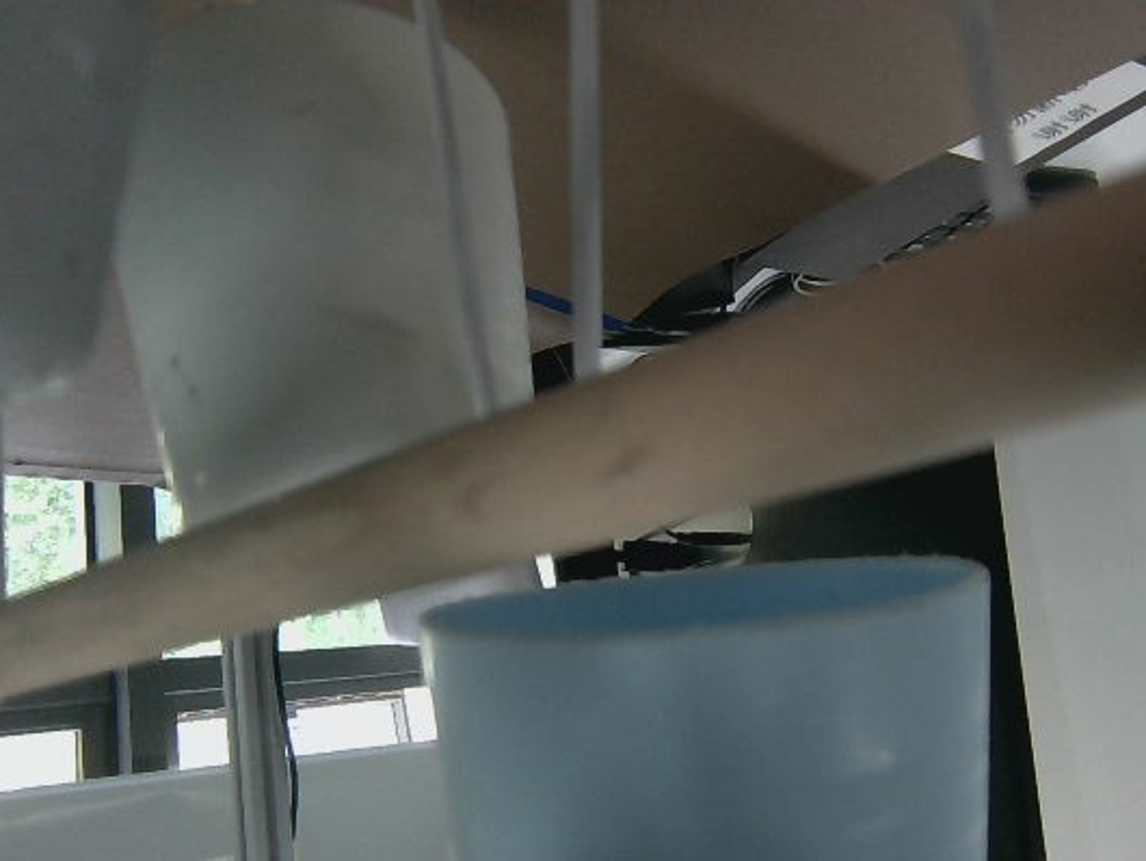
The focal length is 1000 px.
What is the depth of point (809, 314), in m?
0.065
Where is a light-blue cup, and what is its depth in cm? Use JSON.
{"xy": [718, 769], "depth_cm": 10.1}
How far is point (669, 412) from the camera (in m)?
0.069
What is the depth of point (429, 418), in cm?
15.2
